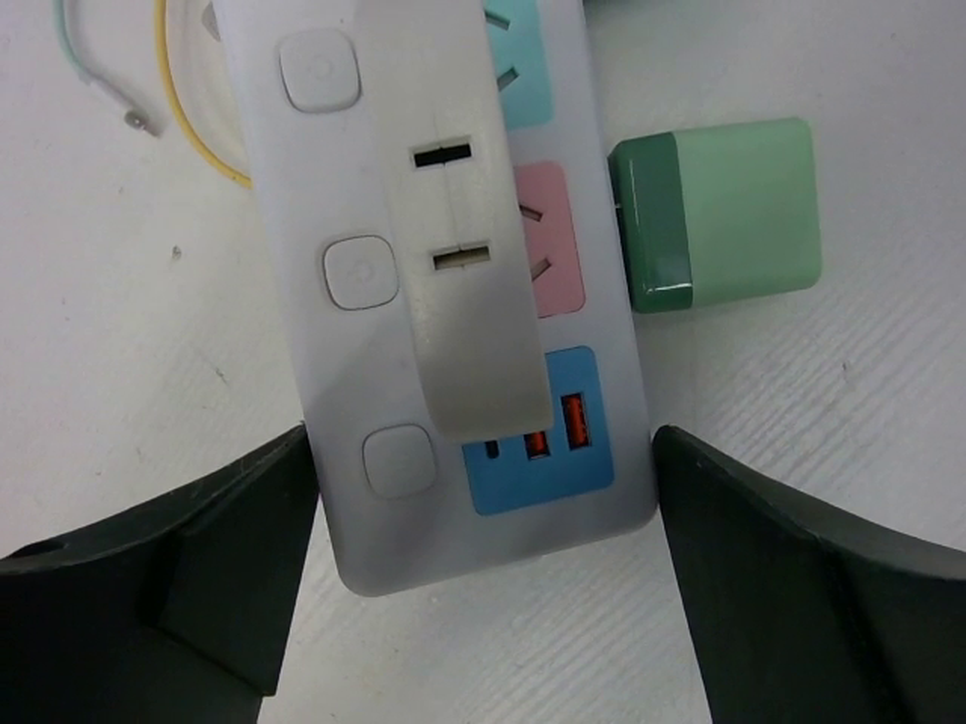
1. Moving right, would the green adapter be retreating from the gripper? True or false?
True.
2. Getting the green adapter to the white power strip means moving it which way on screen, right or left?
left
